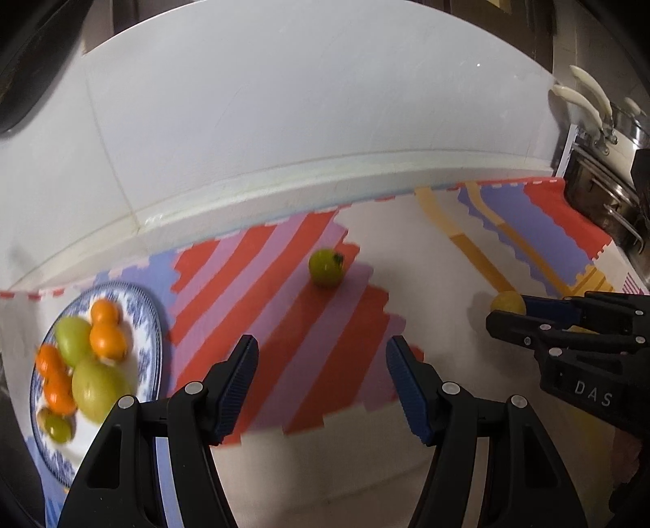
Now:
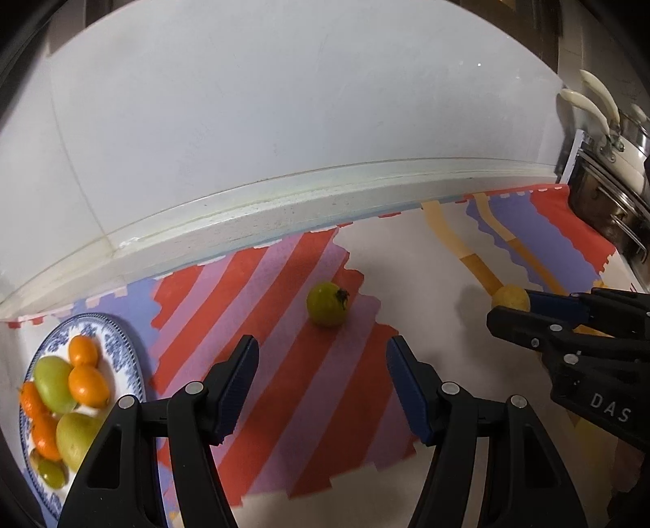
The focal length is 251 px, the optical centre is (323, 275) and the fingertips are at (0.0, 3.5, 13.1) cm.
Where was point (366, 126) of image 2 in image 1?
[364, 122]
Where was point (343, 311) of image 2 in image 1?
[340, 271]
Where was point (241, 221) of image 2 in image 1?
[254, 201]
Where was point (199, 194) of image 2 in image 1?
[218, 178]
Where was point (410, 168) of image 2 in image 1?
[406, 158]
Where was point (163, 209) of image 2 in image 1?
[185, 190]
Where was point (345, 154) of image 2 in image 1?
[346, 145]
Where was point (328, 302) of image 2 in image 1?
[326, 265]
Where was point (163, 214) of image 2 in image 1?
[186, 194]
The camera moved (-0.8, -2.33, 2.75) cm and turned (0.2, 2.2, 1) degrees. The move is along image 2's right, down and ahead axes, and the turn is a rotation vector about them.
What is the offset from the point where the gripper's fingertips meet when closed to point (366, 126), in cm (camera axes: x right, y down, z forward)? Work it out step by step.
Same point in image 1: (364, 122)
Lens distortion: large, but it has little effect on this depth
Corrected for the turn = (364, 122) rotated by (-0.2, -2.2, -1) degrees = (351, 123)
Shift in x = 351 - 366 = -15 px
Pixels from centre = 351 - 323 = 28 px
Depth = (focal length × move right - pixels from centre × move ahead) / shift = (251 × (-0.8) - 28 × 2.75) / (-15) = (-200.8 - 77) / (-15) = -277.8 / (-15) = 18.5 cm
Right of the camera ≈ 3.7 cm
Down from the camera ≈ -12.7 cm
From the fingertips = (right, down, depth) - fingertips = (3.7, -12.7, 18.5) - (0.0, 3.5, 13.1) = (3.7, -16.2, 5.4) cm
Between the fingers? no
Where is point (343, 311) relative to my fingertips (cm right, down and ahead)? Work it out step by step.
Same point in image 1: (340, 271)
Lens distortion: small
Corrected for the turn = (340, 271) rotated by (-0.2, -2.2, -1) degrees = (330, 272)
Shift in y = 272 - 311 = -39 px
Pixels from centre = 272 - 275 = -3 px
Depth = (focal length × move down - pixels from centre × move ahead) / shift = (251 × (-2.33) - (-3) × 2.75) / (-39) = (-584.83 - (-8.25)) / (-39) = -576.58 / (-39) = 14.8 cm
Right of the camera = (x - centre x) × depth / focal length = (343 - 323) × 14.8 / 251 = 1.2 cm
Down from the camera = (y - centre y) × depth / focal length = (311 - 275) × 14.8 / 251 = 2.1 cm
From the fingertips = (right, down, depth) - fingertips = (1.2, 2.1, 14.8) - (0.0, 3.5, 13.1) = (1.2, -1.4, 1.7) cm
Between the fingers? no
